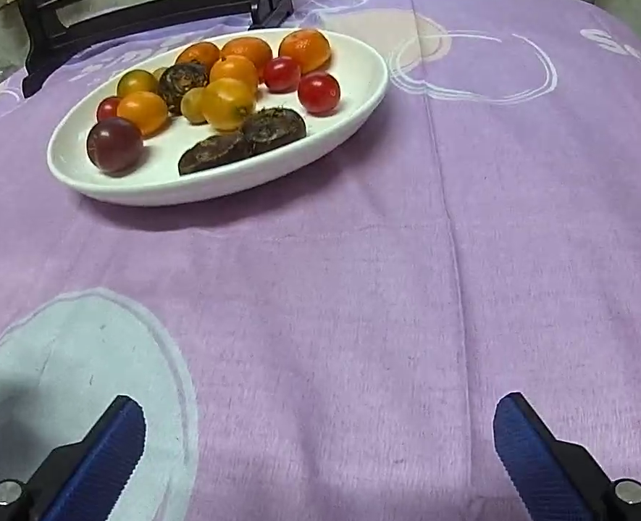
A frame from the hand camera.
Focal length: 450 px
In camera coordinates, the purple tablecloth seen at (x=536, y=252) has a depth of 0.20 metres.
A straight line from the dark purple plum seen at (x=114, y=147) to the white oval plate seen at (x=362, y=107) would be 0.16 metres long.
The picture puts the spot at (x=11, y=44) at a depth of 1.13 metres.
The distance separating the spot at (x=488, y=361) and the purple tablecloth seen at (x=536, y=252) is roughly 0.07 metres.
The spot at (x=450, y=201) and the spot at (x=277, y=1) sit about 0.39 metres from each other.
